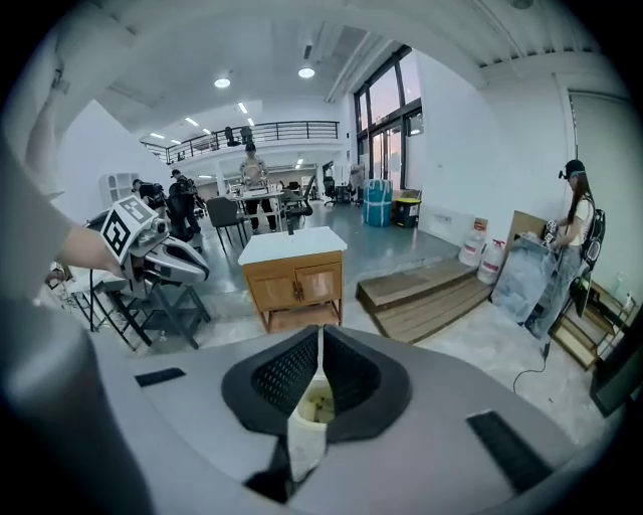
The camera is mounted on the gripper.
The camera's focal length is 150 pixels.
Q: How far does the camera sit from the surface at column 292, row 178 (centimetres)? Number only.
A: 646.6
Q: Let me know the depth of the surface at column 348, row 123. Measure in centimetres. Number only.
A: 466.1
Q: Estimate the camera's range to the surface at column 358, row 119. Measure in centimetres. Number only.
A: 447.4
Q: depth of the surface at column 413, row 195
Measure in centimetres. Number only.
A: 302.9
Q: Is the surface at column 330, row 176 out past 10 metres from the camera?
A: No
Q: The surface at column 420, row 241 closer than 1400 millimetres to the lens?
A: No
